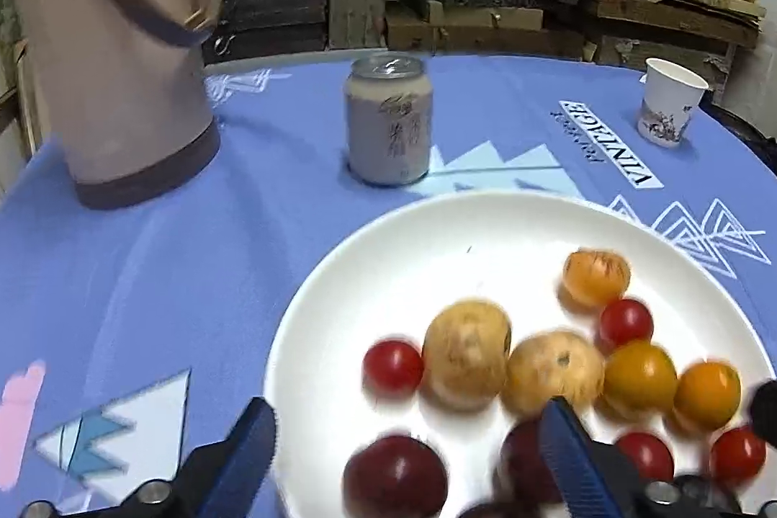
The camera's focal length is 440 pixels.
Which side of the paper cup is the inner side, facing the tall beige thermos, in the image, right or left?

Left

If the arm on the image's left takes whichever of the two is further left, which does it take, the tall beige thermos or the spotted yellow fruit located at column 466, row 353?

The tall beige thermos

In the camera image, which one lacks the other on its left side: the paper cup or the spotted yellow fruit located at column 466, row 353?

The spotted yellow fruit

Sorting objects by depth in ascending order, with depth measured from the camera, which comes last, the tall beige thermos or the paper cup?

The paper cup

